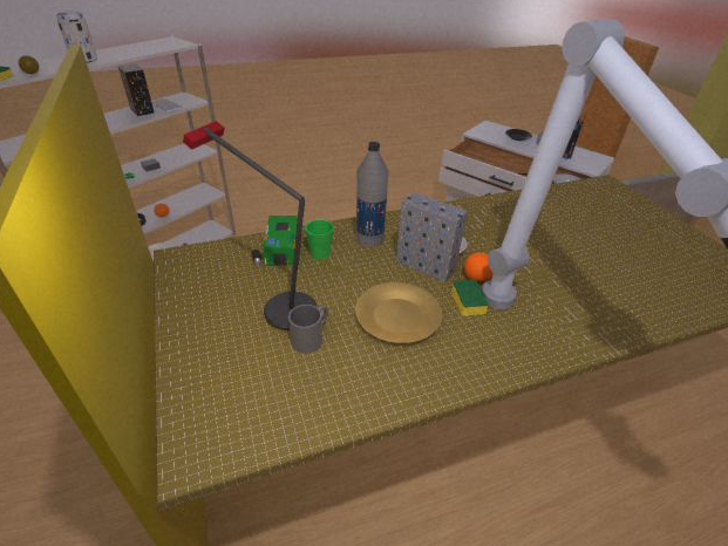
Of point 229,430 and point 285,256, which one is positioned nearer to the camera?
point 229,430

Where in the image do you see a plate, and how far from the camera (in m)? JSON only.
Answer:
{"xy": [399, 312], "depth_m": 1.172}

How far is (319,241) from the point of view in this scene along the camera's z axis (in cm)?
128.9

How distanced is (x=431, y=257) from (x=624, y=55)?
64.7 cm

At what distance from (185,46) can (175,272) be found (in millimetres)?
1141

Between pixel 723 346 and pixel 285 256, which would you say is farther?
pixel 723 346

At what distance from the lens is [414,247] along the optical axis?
127.1cm

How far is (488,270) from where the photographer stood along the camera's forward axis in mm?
1231

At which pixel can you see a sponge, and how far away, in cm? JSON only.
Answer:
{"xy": [469, 298], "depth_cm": 117.2}

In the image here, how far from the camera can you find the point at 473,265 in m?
1.24

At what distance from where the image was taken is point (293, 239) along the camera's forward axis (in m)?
1.30

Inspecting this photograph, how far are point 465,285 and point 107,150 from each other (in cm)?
92.5

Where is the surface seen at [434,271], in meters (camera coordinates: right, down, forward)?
(0.197, -0.005, 1.274)

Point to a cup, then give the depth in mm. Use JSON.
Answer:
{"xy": [319, 241], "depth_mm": 1289}

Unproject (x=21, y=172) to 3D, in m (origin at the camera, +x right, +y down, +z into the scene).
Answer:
(-0.412, -0.121, 0.559)

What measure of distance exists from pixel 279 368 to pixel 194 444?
0.756ft

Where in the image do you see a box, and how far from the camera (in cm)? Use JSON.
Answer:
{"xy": [280, 240], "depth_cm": 129.7}

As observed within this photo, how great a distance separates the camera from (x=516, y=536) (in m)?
1.36

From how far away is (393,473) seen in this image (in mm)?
1502

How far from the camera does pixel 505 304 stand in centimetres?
117.8
